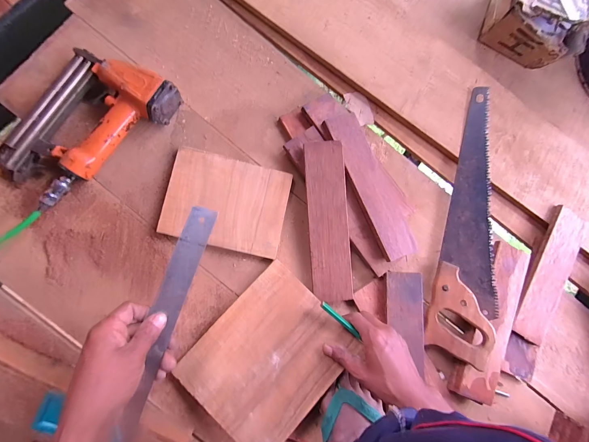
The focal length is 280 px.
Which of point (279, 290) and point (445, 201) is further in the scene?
point (445, 201)

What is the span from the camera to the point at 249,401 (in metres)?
0.406

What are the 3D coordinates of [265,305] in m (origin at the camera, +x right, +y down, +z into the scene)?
(-0.045, 0.132, 0.438)

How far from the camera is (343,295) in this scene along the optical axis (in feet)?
1.496

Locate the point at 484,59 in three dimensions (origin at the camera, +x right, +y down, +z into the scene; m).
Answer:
(0.385, -0.327, 0.567)

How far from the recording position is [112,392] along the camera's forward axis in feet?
0.919

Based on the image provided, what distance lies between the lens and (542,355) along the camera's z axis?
1.665 ft

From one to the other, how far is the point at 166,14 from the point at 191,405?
2.102ft

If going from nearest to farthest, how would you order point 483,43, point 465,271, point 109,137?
point 109,137, point 465,271, point 483,43

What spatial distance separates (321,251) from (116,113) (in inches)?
14.80

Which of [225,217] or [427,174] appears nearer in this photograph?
[225,217]

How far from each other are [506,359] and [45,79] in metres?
0.895

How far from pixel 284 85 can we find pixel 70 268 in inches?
17.85

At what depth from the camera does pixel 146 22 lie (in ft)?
1.560

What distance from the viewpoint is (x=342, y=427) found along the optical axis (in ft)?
1.318

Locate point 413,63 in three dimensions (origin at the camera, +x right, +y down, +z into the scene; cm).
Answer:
(22.1, -29.2, 51.9)

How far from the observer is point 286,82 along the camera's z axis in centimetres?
50.0

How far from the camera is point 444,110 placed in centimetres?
52.1

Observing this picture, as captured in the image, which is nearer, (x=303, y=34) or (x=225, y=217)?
(x=225, y=217)

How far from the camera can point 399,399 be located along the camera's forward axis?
0.351 meters

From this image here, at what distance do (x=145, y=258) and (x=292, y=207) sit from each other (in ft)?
0.809

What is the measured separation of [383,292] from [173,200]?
0.375m

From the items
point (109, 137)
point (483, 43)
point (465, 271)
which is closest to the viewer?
point (109, 137)
